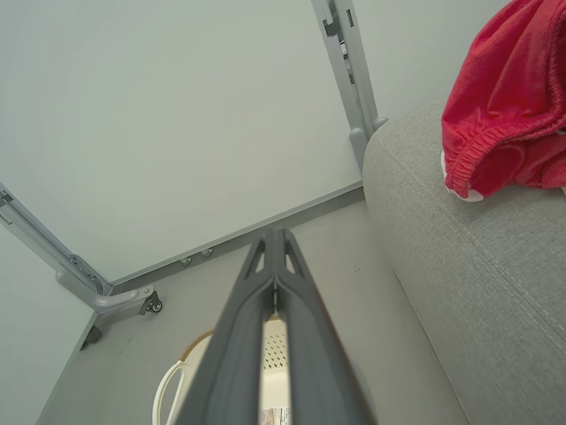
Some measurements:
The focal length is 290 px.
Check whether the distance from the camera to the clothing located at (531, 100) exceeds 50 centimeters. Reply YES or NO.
NO

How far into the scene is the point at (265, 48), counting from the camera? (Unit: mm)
It's 654 millimeters away.

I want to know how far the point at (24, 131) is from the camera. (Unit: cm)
Around 68.4 centimeters.

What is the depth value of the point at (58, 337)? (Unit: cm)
Maybe 72.3 centimeters.

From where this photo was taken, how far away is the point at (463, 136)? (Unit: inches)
Looks like 9.3 inches.

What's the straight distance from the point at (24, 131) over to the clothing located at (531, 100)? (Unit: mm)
Estimated: 975 millimeters.

